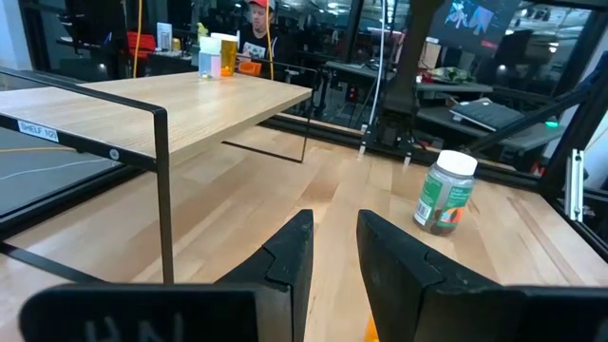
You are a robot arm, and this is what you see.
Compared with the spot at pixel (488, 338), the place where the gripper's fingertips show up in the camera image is higher.
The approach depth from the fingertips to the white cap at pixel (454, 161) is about 0.330 m.
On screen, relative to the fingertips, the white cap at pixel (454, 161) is higher.
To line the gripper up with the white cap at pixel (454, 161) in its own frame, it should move 0.204 m to the right and 0.081 m down.
